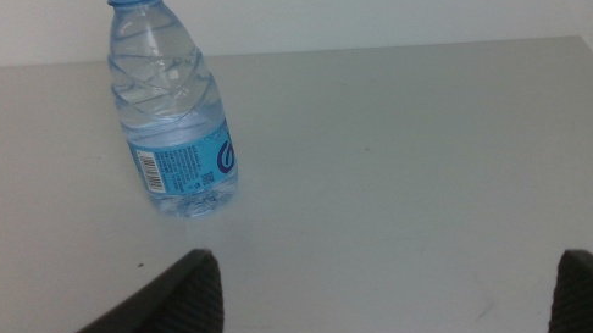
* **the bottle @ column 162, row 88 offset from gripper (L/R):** 12.7 centimetres to the left
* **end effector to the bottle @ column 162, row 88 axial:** 22.6 centimetres
